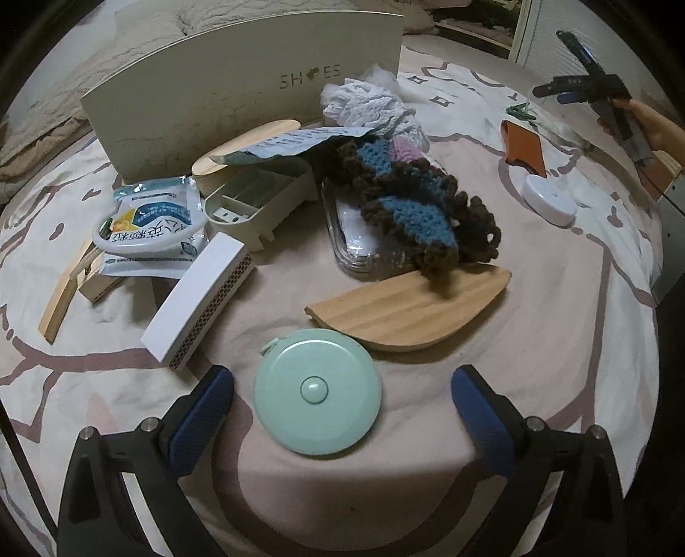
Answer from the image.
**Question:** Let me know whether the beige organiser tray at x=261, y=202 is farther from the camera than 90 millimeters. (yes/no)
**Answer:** yes

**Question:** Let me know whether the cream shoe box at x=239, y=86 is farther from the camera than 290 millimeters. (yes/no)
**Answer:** no

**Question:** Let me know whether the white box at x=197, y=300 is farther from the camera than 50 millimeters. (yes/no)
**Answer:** yes

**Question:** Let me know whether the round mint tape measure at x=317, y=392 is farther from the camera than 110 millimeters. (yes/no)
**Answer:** no

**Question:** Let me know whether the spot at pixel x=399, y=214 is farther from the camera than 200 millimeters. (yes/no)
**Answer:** no

